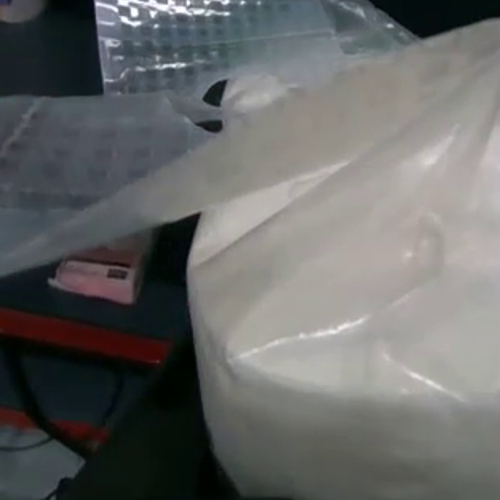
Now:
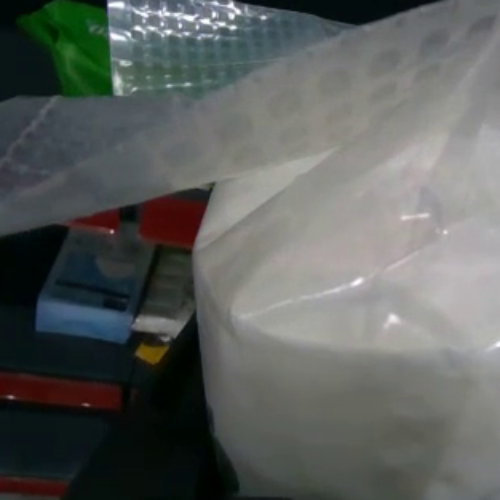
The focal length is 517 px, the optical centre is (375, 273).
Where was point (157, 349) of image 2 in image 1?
hidden
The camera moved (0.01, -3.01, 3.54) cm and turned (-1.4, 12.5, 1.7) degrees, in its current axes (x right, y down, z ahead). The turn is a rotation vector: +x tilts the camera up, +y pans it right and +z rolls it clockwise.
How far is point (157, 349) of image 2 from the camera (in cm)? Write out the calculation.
Match in image 1: hidden, so can't triangulate
Estimated depth ≈ 70.5 cm
